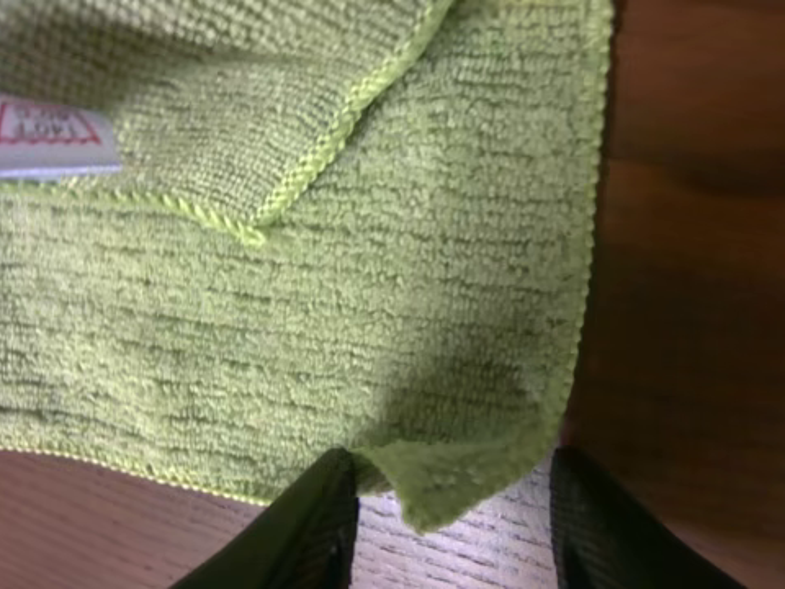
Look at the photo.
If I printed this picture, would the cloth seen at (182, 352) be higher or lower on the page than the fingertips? Higher.
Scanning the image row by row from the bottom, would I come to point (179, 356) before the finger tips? No.
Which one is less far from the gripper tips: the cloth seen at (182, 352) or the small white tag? The cloth.
